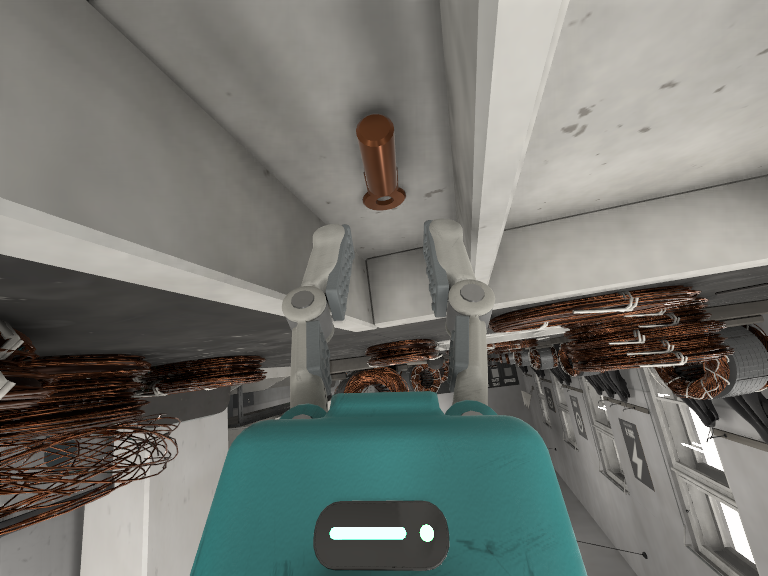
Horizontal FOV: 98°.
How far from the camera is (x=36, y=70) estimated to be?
63 mm

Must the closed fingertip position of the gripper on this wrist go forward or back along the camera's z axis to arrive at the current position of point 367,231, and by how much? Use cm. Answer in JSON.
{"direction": "forward", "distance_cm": 10.7}

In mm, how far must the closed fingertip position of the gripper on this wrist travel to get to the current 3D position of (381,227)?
108

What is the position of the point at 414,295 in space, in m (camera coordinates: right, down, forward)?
(0.024, 0.006, 0.262)

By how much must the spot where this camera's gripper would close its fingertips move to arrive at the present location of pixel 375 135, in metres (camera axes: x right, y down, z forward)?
(-0.004, -0.043, 0.000)

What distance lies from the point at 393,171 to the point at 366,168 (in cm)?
1.2

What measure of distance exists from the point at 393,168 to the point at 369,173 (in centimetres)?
1.0

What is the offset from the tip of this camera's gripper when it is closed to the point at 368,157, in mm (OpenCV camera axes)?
(-7, -39, 8)

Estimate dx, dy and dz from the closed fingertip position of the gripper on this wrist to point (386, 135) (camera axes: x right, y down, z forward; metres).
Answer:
(-0.001, -0.043, -0.001)

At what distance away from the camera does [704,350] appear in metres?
0.408

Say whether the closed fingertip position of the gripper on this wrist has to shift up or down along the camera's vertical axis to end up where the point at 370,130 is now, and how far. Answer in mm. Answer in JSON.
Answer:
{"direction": "up", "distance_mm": 46}

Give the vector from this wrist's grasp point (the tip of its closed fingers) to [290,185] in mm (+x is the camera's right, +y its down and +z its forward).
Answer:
(-47, -38, 41)

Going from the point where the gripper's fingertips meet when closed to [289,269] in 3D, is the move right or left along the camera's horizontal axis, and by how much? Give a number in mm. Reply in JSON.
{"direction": "left", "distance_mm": 43}

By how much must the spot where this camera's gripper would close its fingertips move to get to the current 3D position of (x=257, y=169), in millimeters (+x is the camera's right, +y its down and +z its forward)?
(-53, -37, 16)

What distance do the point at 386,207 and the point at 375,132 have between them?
2.80 inches

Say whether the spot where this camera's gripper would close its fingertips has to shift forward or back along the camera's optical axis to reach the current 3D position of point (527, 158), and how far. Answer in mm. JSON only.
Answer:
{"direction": "forward", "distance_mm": 46}

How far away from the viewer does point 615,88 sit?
12.7cm

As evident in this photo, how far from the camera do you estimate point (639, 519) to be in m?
4.099

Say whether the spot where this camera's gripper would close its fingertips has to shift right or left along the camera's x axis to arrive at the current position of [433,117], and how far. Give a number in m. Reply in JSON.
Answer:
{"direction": "right", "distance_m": 0.018}

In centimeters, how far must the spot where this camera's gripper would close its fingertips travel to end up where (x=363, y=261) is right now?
15.6
